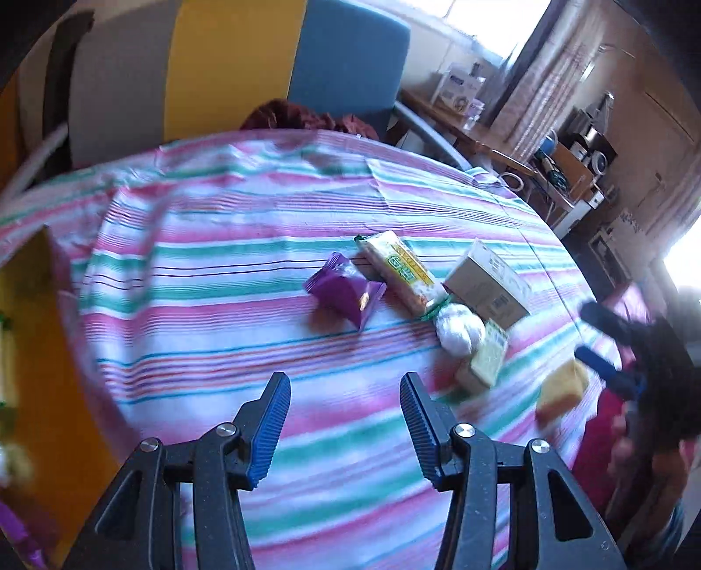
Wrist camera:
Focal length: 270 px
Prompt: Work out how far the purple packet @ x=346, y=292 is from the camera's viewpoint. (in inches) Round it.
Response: 8 in

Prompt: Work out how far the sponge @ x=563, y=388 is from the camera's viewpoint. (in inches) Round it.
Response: 8 in

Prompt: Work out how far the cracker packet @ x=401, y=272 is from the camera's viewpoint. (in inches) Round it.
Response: 10 in

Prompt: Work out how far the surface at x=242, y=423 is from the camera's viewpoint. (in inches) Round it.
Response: 3 in

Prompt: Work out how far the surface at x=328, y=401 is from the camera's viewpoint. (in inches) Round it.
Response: 7 in

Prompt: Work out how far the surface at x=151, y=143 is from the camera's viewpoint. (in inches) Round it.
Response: 21 in

